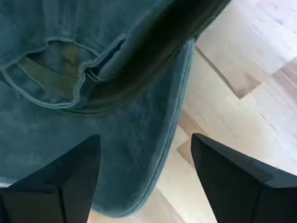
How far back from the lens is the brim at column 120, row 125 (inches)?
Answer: I'd say 5.4 inches.
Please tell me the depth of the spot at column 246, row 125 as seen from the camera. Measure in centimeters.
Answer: Roughly 14.9 centimeters.
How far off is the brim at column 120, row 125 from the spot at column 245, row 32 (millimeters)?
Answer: I'd say 108 millimeters.
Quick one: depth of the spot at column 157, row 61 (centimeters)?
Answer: The spot at column 157, row 61 sits about 11.5 centimeters away.
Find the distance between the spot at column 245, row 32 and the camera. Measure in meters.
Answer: 0.146 meters or so.
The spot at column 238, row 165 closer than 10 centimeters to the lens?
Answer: Yes
